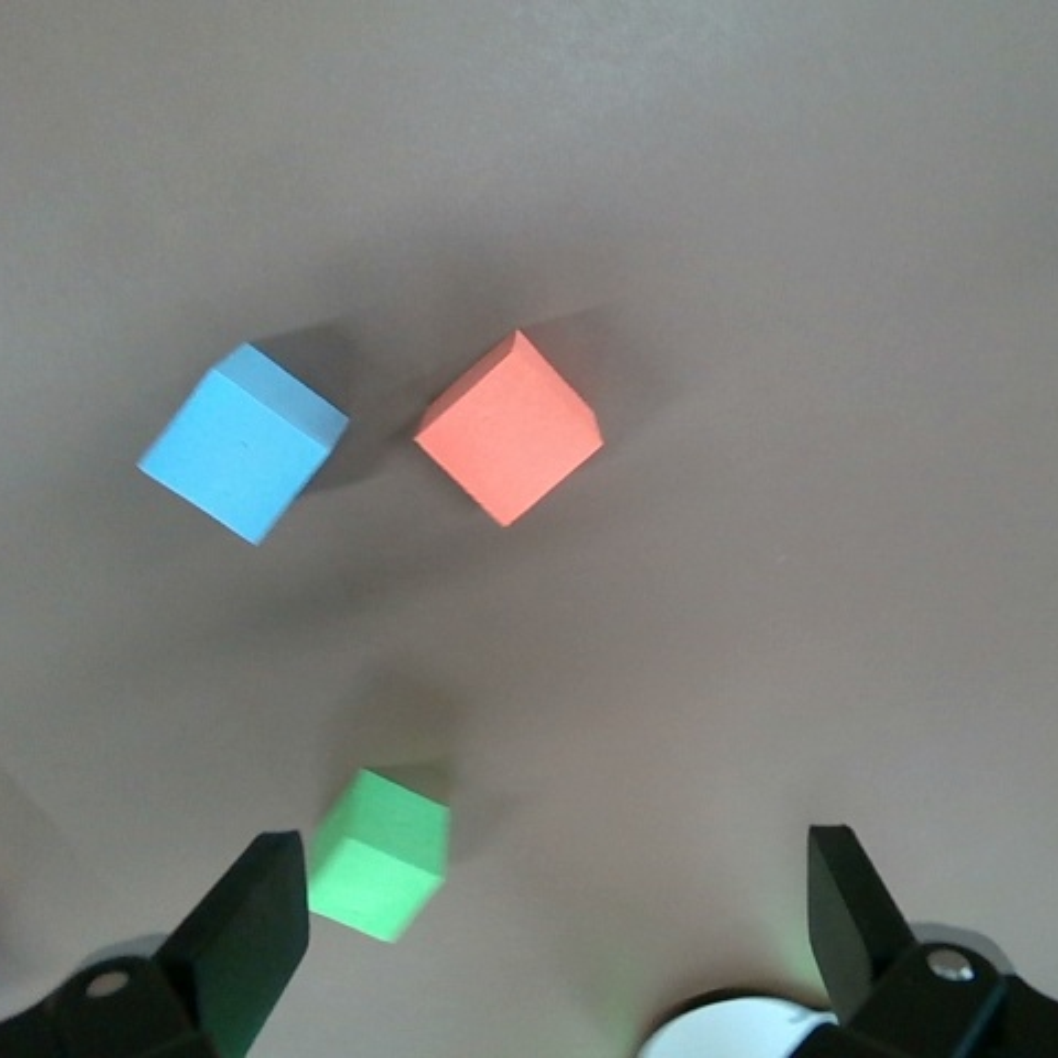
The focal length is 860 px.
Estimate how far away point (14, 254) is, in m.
0.389
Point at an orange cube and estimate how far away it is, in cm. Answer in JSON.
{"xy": [510, 426], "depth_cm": 38.9}
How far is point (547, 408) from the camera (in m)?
0.387
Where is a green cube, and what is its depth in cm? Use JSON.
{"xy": [382, 854], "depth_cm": 48.0}
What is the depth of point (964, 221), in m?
0.430
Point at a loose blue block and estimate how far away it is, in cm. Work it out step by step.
Pixel: (239, 441)
Endpoints: (198, 506), (295, 377)
Size in the image = sqrt((295 - 198)^2 + (506 - 377)^2) = 161 px
Real size: about 7.7 cm
Distance from the camera = focal length * real size / size in the image = 860 * 7.7 / 161 = 41.1 cm
